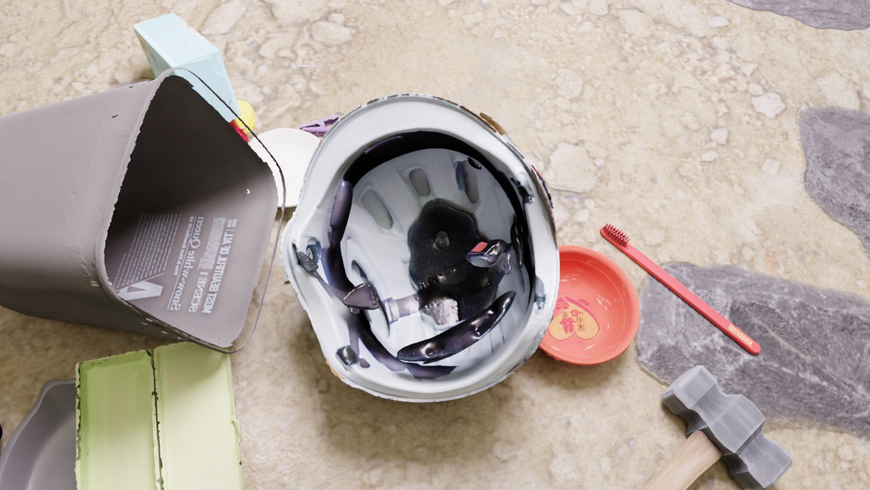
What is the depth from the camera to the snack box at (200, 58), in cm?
67.8
